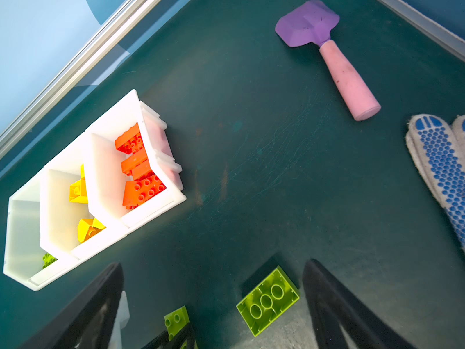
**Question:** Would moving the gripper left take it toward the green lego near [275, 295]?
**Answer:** No.

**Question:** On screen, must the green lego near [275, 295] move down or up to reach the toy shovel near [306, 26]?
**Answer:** Up.

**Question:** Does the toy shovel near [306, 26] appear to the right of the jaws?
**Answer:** Yes.

